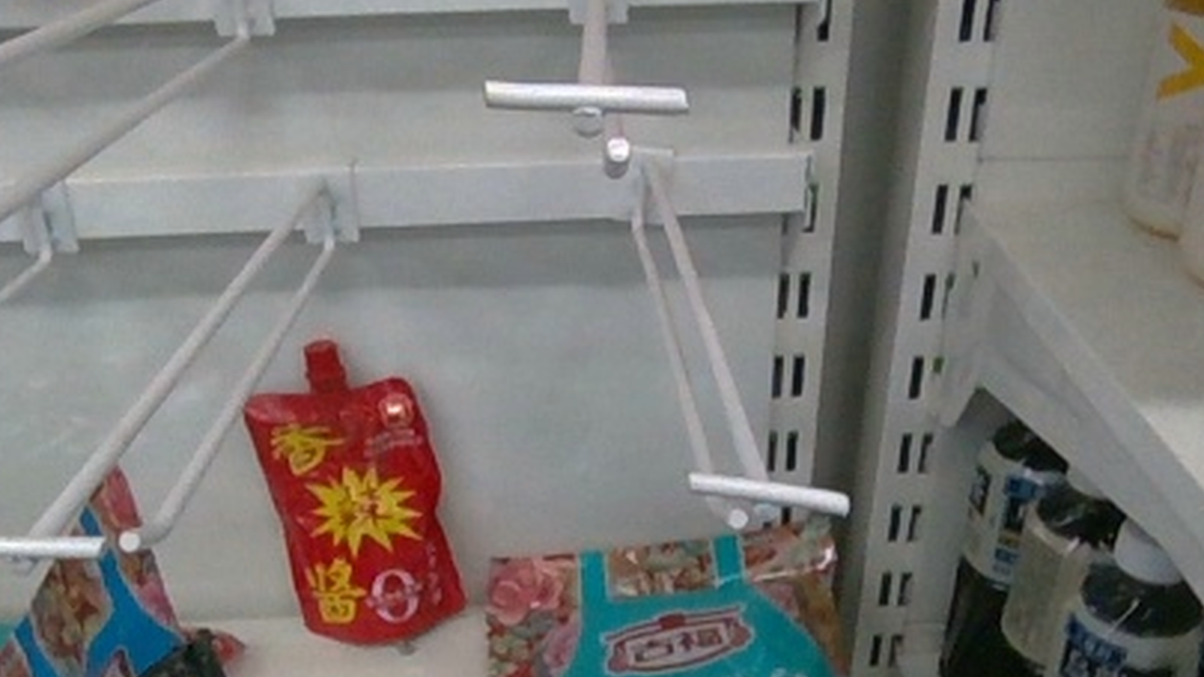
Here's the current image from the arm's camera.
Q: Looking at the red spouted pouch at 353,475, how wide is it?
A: 88 millimeters
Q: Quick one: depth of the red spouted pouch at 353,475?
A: 645 millimeters
